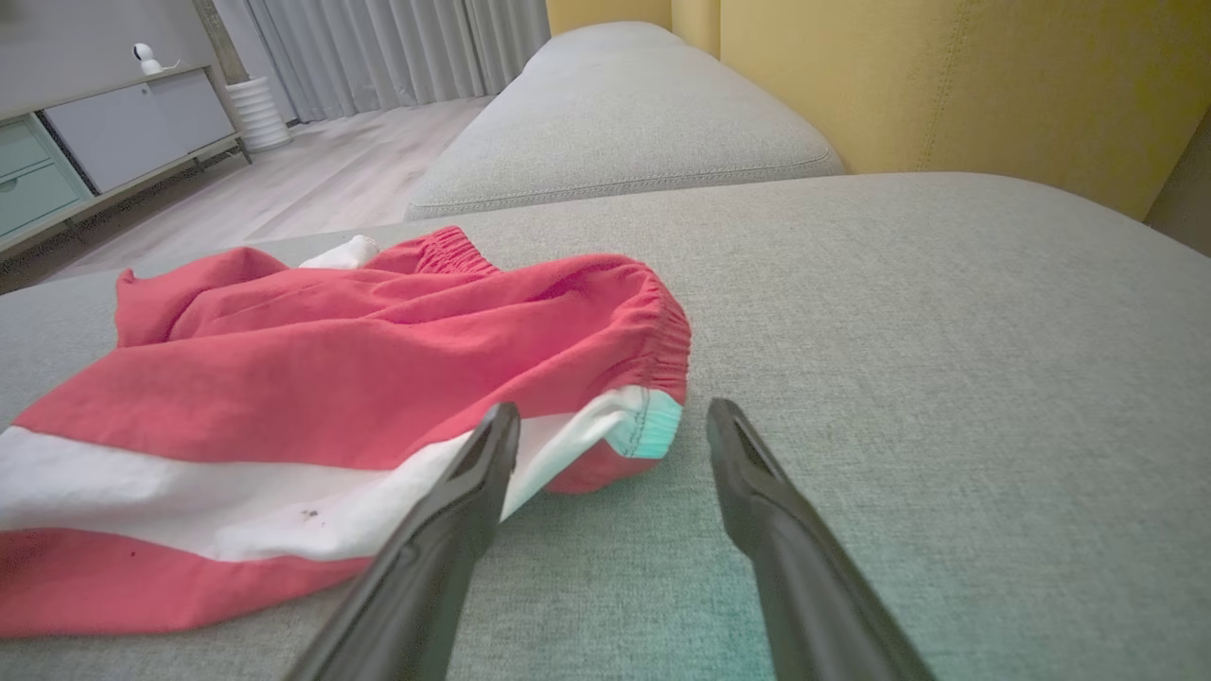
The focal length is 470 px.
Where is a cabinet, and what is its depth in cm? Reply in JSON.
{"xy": [122, 132], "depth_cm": 179.2}
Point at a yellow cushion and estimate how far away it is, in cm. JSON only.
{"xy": [946, 77], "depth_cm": 42.5}
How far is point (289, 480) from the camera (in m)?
0.15
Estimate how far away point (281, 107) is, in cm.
317.6
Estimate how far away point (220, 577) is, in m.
0.14
